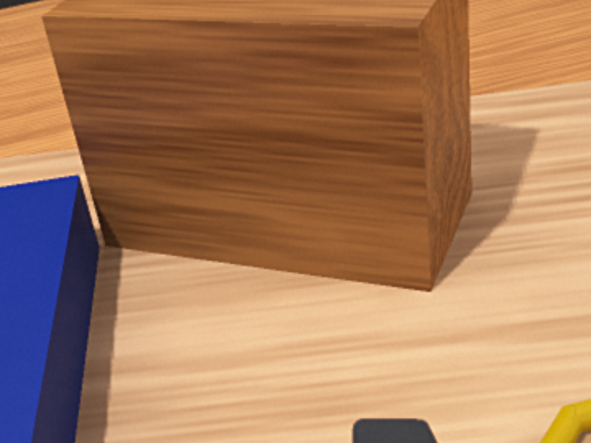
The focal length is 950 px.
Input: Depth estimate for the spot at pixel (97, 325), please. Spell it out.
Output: Twenty-four centimetres
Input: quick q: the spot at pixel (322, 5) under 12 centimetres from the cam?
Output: No
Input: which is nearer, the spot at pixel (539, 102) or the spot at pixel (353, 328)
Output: The spot at pixel (353, 328)
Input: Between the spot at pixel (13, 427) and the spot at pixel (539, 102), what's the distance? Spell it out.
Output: Twenty centimetres
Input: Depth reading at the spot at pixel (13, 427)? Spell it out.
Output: Seventeen centimetres
